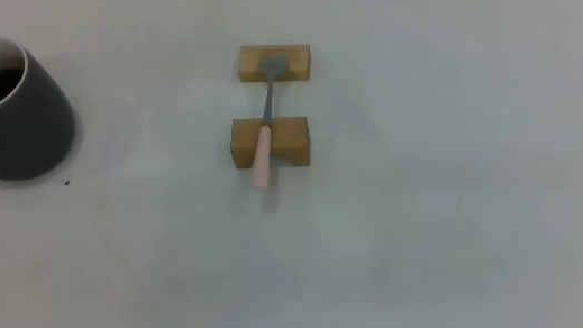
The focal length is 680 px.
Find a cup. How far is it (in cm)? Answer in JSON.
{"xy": [18, 117], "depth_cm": 50.7}
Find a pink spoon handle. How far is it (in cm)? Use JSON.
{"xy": [265, 134], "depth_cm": 52.5}
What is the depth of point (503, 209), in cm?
51.1
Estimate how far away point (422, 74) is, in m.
0.574
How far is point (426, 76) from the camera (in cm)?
57.2
